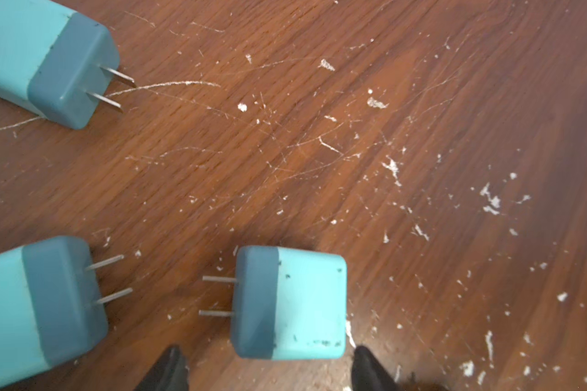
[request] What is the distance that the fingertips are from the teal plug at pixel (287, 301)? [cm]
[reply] 2.8 centimetres
